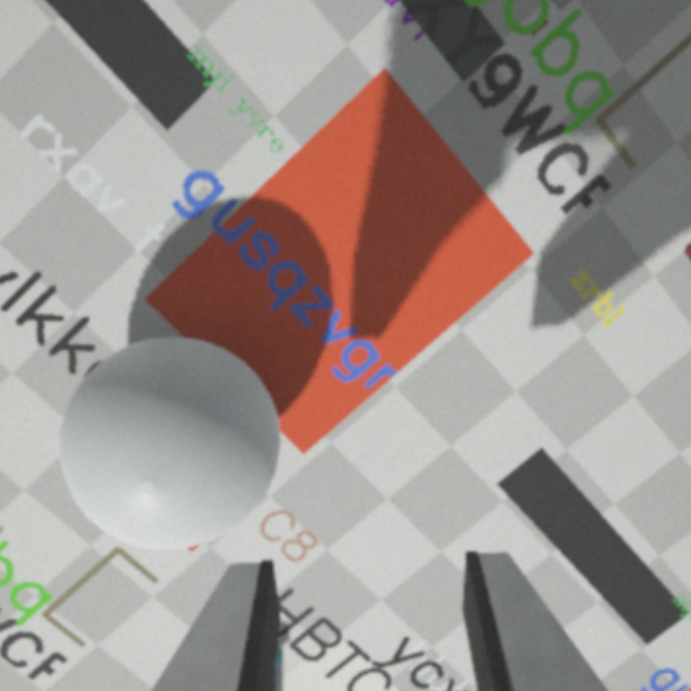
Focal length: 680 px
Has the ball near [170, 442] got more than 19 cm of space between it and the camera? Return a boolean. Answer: False
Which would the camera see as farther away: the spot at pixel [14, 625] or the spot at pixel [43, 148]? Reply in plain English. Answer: The spot at pixel [14, 625] sits farther back.
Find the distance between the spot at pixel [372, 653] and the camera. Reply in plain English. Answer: Estimated at 17.7 cm.
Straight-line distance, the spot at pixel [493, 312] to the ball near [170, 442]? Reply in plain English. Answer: About 7.9 cm.
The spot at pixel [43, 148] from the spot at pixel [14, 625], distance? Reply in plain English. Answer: I get 11.8 cm.
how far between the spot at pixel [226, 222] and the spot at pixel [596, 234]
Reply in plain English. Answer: About 8.3 cm.
